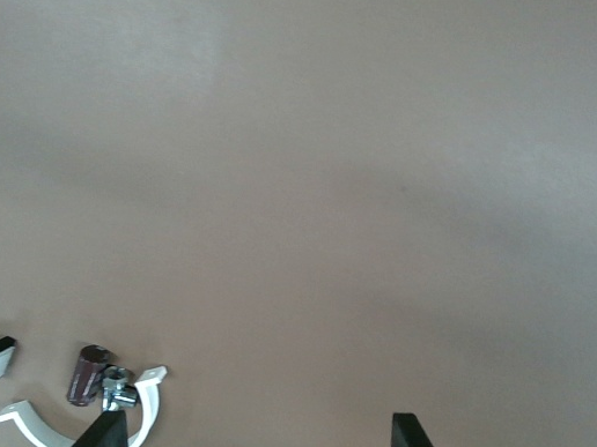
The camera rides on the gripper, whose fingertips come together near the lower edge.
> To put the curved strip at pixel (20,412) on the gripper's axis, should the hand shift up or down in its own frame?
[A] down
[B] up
[A] down
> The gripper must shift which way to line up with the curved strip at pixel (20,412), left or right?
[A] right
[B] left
[B] left
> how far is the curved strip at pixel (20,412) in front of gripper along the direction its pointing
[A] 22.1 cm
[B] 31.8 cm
[B] 31.8 cm
